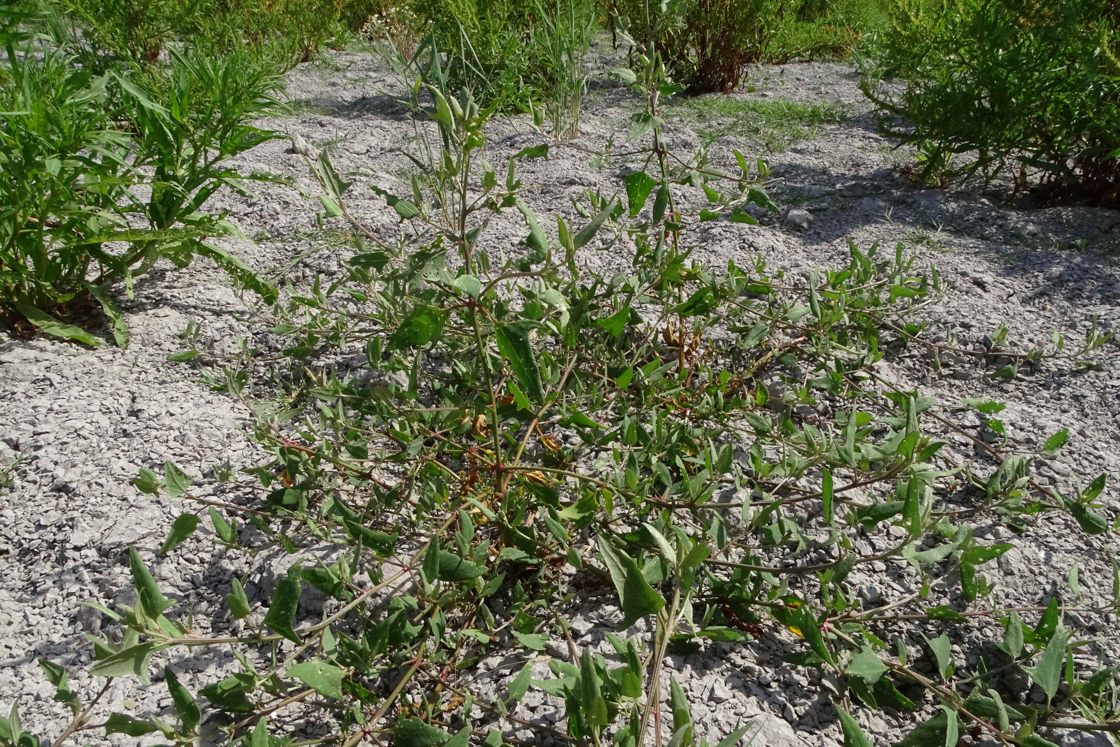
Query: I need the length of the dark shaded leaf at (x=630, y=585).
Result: It comes to about 5.9 cm.
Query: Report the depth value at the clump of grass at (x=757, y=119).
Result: 169.9 cm, roughly.
